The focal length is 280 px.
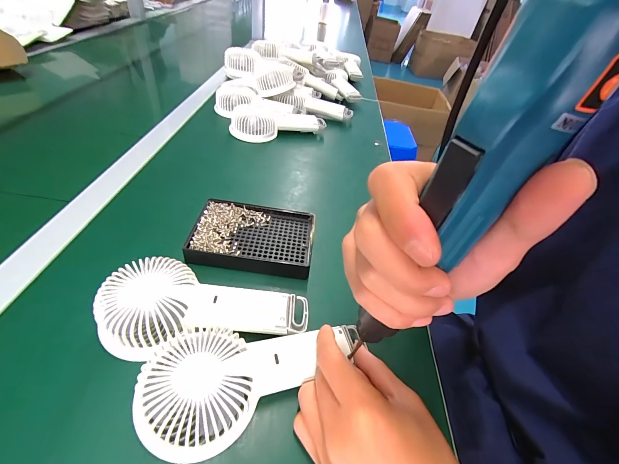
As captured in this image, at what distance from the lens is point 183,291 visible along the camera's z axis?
250mm

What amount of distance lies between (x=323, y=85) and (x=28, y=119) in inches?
24.84

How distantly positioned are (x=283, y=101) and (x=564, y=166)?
22.64 inches

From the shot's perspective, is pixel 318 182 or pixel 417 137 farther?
pixel 417 137

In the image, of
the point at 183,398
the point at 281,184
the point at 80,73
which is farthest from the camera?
the point at 80,73

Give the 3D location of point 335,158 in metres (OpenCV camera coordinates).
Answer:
(0.047, -0.136, 0.524)

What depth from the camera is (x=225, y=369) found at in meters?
0.21

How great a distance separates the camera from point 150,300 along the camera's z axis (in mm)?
241

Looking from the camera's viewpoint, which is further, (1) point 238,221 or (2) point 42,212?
(2) point 42,212

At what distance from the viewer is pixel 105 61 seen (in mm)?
824

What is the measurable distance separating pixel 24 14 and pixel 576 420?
1.27 metres

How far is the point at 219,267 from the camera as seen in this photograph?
1.040 feet

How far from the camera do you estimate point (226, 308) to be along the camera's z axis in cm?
25.3

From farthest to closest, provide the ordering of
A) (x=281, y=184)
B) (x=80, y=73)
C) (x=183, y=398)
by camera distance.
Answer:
(x=80, y=73), (x=281, y=184), (x=183, y=398)

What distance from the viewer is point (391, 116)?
158.9cm

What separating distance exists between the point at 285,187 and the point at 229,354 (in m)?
0.27

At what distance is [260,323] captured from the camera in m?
0.25

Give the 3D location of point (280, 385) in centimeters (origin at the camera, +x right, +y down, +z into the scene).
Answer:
(-2.2, 12.0, 22.1)

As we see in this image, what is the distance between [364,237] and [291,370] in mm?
146

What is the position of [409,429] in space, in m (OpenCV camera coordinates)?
(0.060, 0.118, 0.169)

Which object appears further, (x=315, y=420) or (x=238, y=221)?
(x=238, y=221)

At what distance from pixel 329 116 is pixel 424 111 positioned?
4.086ft

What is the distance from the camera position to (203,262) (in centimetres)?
31.3
